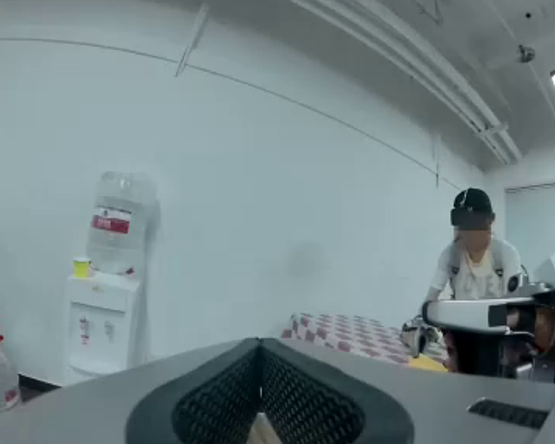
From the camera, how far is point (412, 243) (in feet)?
6.406

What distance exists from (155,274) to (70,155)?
2.696 ft

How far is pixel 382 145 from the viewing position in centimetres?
187.2

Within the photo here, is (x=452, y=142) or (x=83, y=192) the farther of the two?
(x=452, y=142)

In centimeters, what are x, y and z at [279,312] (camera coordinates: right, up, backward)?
(2.0, -56.5, -140.8)

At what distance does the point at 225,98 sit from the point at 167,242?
0.943 m

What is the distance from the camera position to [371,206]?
5.788 ft

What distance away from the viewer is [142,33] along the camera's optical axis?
113.6cm

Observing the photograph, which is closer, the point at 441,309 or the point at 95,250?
the point at 441,309

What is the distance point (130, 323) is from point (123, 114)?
111.4 centimetres

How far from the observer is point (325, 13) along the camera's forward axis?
1.297 m

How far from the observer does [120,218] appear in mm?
873

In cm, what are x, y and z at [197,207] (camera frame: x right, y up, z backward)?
(-44.4, 7.9, -124.9)

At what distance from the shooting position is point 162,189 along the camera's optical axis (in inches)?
46.45

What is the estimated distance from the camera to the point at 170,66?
1.216 metres

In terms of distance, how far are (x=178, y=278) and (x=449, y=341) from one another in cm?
123.3

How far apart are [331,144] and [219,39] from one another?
1.084 m

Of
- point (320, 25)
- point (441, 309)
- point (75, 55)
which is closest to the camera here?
point (441, 309)

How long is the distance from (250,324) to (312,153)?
118.5 centimetres

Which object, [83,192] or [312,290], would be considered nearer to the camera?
[83,192]

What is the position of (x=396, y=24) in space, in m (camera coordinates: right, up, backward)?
(0.893, 1.426, -1.328)

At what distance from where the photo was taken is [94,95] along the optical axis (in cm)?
102.8

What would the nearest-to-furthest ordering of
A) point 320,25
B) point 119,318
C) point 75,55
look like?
1. point 119,318
2. point 75,55
3. point 320,25
